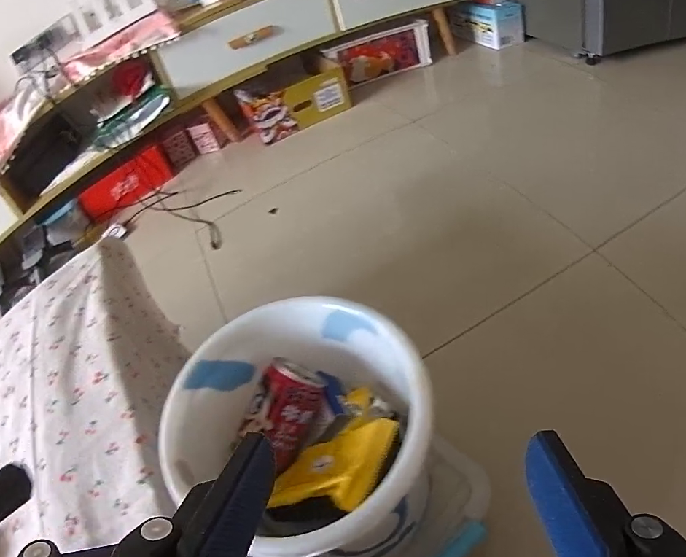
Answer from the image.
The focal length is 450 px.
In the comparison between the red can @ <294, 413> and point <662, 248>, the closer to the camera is the red can @ <294, 413>.
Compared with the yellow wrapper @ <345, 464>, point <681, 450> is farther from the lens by 0.135 m.
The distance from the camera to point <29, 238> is 1.074 m.
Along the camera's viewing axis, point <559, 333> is 0.594 m out.
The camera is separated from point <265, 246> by 0.903 m.
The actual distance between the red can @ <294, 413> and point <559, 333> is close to 0.438 m.
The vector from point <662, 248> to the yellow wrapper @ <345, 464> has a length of 0.677 m.
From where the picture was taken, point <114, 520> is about 0.246 m away.
